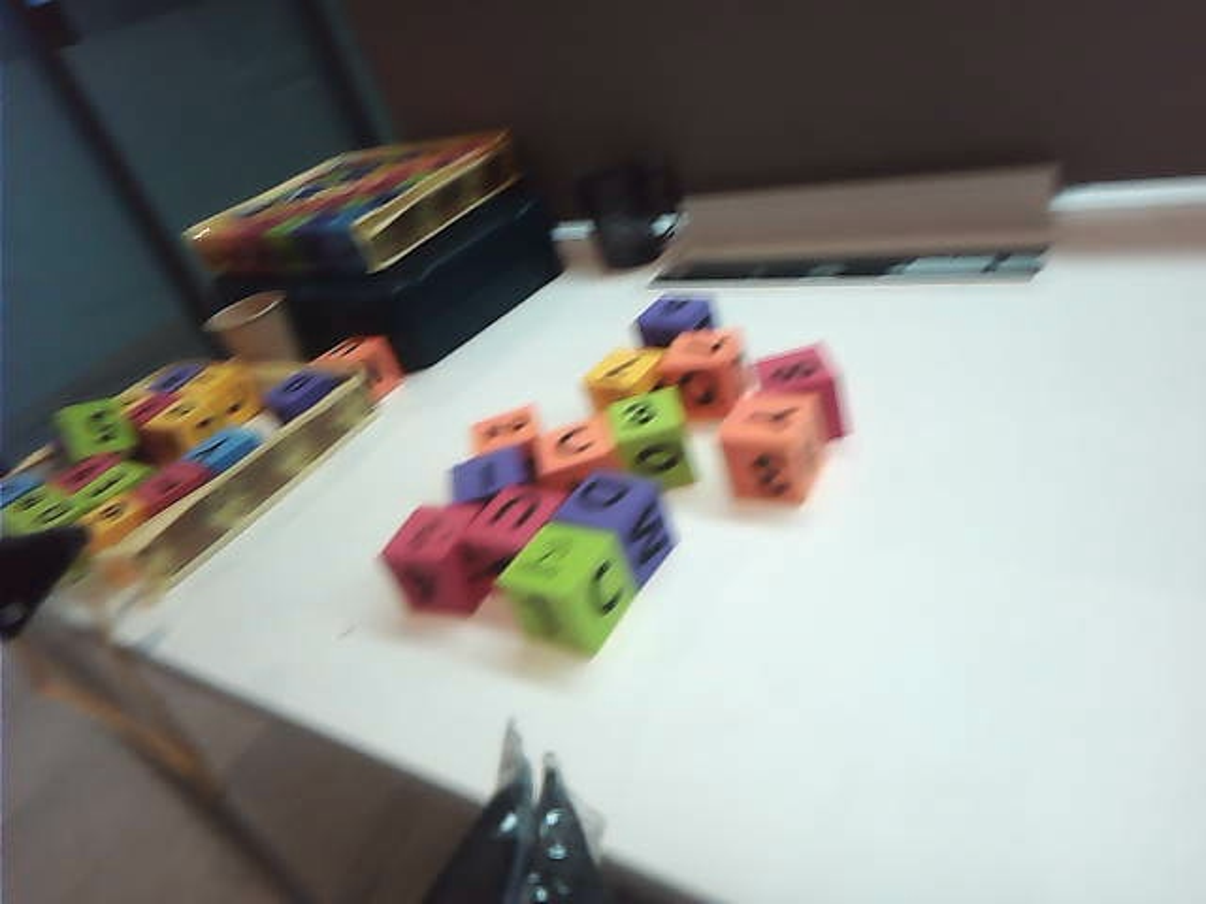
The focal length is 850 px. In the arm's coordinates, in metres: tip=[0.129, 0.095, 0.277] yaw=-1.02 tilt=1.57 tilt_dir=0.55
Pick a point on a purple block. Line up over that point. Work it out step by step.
Purple block: pixel (622, 503)
Spot straight below the gripper: below the picture
Offset right in the picture ≈ -0.048 m
Offset up in the picture ≈ 0.353 m
Picture right, in the arm's axes = (cos(yaw), sin(yaw)) = (cos(-1.02), sin(-1.02)) = (0.523, -0.852)
Picture up, in the arm's axes = (-sin(yaw), cos(yaw)) = (0.852, 0.523)
Move = offset right × picture right + offset up × picture up = -0.048 × (0.523, -0.852) + 0.353 × (0.852, 0.523) = (0.276, 0.226) m
Target = tip + move = (0.129, 0.095) + (0.276, 0.226) = (0.405, 0.321) m
Length of the move = √(0.276² + 0.226²) = 0.357 m
Lined up before moving (within 0.02 m)? 0.357 ≥ 0.02, so no
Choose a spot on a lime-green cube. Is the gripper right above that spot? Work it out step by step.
Lime-green cube: pixel (571, 584)
Spot straight below the gripper: below the picture
Offset right in the picture ≈ -0.076 m
Offset up in the picture ≈ 0.292 m
Picture right, in the arm's axes = (cos(yaw), sin(yaw)) = (cos(-1.02), sin(-1.02)) = (0.523, -0.852)
Picture up, in the arm's axes = (-sin(yaw), cos(yaw)) = (0.852, 0.523)
Move = offset right × picture right + offset up × picture up = -0.076 × (0.523, -0.852) + 0.292 × (0.852, 0.523) = (0.209, 0.217) m
Target = tip + move = (0.129, 0.095) + (0.209, 0.217) = (0.338, 0.312) m
Length of the move = √(0.209² + 0.217²) = 0.301 m
Lined up (within 0.02 m)? 0.301 ≥ 0.02, so no
